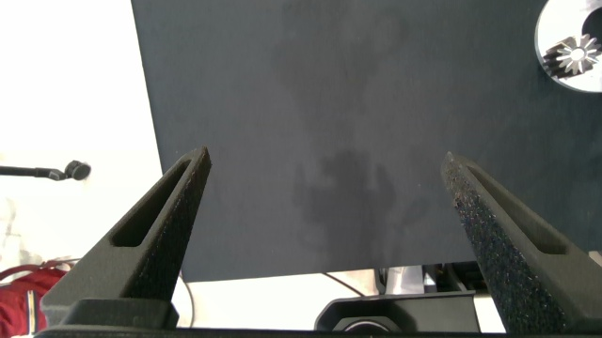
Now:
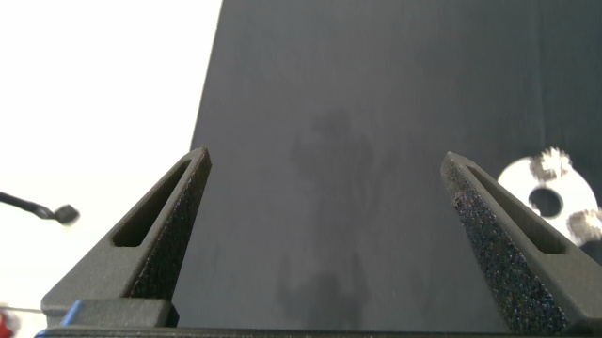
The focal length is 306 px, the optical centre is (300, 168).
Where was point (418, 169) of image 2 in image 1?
[428, 29]
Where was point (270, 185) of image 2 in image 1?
[251, 97]
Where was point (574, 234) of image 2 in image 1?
out of view
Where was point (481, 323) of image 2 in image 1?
[520, 195]
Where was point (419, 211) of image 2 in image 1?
[437, 84]
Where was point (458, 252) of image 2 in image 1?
[489, 122]
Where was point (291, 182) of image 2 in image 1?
[274, 87]
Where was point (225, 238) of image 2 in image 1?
[219, 170]
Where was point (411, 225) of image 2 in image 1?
[429, 104]
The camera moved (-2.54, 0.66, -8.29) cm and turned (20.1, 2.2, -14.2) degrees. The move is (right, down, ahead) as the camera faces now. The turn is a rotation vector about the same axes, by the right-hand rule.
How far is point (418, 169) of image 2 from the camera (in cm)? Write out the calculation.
Same point in image 1: (428, 29)
Lens distortion: small
Corrected for the turn = (428, 29) rotated by (-20.1, -2.2, 14.2) degrees = (421, 175)
Parallax in y = 175 - 169 = 6 px, too small to triangulate
Depth by eye ≈ 49.8 cm
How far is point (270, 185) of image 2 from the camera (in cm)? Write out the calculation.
Same point in image 1: (251, 97)
Lens distortion: small
Corrected for the turn = (251, 97) rotated by (-20.1, -2.2, 14.2) degrees = (246, 193)
Parallax in x = 246 - 270 = -24 px
Pixels from centre = 246 - 300 = -54 px
Depth = (focal length · move right - pixels from centre · move ahead) / parallax = (306 · (-2.54) - (-54) · (-8.29)) / (-24) = (-777.24 - 447.66) / (-24) = -1224.9 / (-24) = 51.0 cm
